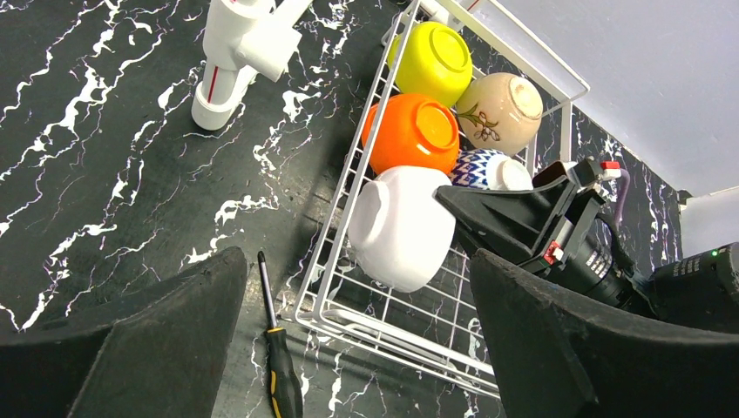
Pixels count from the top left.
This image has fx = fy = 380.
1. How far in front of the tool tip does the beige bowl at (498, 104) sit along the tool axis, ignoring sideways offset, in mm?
307 millimeters
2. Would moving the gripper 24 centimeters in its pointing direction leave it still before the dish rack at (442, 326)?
No
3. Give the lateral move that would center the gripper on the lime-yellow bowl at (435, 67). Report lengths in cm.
Right 8.4 centimeters
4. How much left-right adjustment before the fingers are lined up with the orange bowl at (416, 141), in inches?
Right 2.2 inches
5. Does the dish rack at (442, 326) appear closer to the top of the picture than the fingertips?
No
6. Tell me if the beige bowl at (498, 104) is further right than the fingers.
Yes
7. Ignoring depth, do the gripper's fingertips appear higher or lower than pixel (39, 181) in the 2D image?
Lower
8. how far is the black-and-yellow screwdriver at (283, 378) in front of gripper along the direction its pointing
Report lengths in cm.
1.5 centimeters
